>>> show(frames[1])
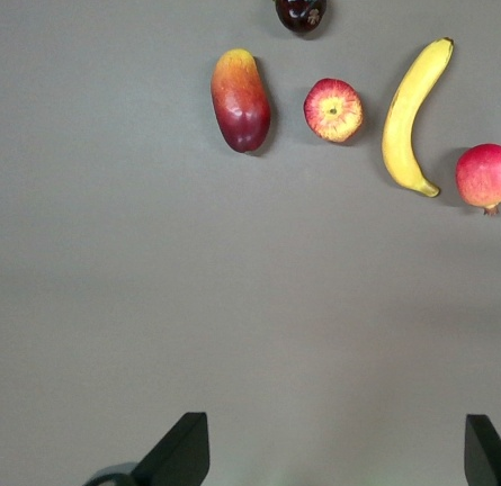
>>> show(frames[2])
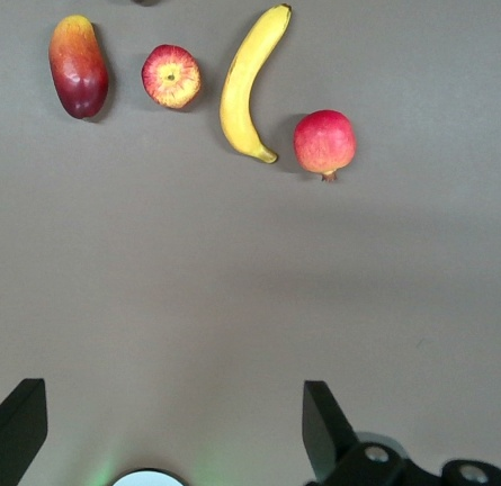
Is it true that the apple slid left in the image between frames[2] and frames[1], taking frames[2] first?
No.
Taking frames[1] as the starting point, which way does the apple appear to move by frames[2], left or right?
Left.
